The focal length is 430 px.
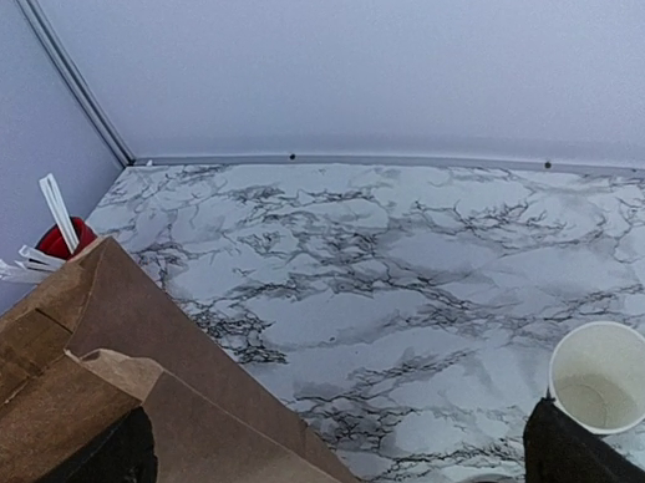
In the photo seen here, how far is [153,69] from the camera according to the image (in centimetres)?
67.8

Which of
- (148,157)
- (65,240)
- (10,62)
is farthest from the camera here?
(148,157)

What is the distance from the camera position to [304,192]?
2.089 ft

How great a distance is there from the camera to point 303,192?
63.8 centimetres

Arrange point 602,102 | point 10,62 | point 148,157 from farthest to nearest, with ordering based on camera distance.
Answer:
point 148,157 > point 10,62 > point 602,102

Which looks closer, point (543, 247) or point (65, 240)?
point (543, 247)

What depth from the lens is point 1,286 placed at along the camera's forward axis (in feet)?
2.161

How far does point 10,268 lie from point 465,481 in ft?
1.694

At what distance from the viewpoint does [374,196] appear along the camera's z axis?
58.9 cm

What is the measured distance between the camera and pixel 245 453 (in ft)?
0.543

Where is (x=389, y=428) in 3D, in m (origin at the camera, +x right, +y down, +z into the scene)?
(0.062, 0.180, 0.382)

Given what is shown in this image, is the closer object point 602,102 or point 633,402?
point 633,402

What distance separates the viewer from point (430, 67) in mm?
511

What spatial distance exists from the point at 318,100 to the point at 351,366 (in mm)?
389

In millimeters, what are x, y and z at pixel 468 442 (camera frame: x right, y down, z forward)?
(132, 186, 350)

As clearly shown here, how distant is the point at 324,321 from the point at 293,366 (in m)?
0.063

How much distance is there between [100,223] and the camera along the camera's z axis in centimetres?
76.1

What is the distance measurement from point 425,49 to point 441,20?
0.047 meters

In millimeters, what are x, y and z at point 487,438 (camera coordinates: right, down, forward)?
(149, 182, 346)

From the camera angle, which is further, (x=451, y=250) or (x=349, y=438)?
(x=451, y=250)

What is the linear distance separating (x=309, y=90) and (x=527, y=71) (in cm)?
31.2

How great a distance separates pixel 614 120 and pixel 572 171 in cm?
9.3

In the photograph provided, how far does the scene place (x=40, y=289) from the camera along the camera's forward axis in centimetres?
17.0
